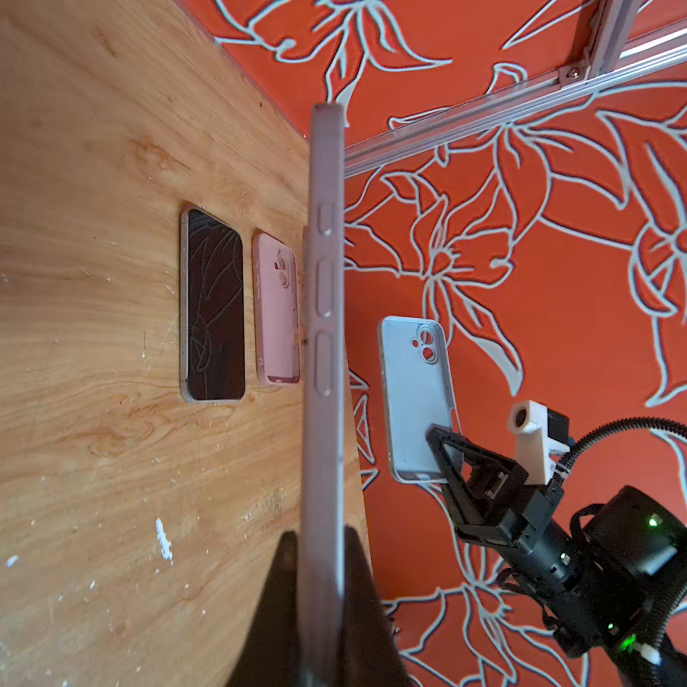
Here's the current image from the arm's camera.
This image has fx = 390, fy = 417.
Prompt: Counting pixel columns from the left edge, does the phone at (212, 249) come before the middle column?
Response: Yes

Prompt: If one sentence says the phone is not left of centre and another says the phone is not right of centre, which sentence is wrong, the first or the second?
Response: The first

